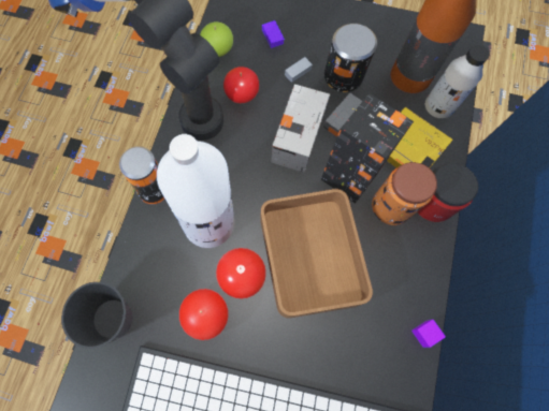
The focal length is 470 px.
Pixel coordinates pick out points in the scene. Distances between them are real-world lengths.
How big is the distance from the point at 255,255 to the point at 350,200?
204 mm

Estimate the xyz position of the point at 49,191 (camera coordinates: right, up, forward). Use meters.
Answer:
(-0.720, 0.045, 1.433)

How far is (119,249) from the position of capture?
77.0 cm

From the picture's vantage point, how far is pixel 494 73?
1.629 m

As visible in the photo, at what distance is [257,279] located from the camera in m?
0.706

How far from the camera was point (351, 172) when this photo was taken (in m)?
0.722

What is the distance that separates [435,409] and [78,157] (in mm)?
1251

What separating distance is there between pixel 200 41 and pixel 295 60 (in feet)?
0.957

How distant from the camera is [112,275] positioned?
75.7 centimetres

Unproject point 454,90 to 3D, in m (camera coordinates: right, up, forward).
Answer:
(0.293, 0.190, 0.784)

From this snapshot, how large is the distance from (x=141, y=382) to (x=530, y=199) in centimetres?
83.6

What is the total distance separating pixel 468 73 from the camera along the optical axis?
74.8cm

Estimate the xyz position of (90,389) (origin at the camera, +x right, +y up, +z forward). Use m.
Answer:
(-0.281, -0.280, 0.706)

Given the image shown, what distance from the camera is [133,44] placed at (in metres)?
1.610

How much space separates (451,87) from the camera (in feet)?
2.565

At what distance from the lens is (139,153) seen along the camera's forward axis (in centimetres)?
68.0
